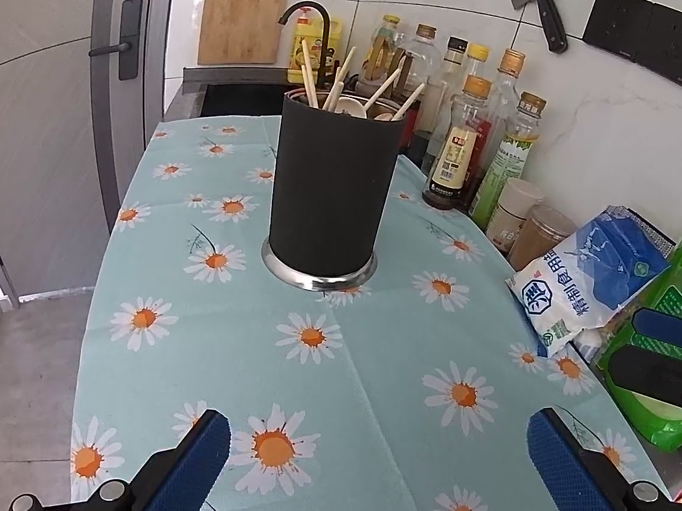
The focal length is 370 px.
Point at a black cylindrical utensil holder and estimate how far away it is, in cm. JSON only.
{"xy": [334, 163], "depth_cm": 26.9}
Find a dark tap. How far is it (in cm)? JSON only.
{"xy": [287, 16], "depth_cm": 73.5}
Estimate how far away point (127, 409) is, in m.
0.213
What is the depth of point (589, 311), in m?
0.350
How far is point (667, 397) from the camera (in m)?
0.115
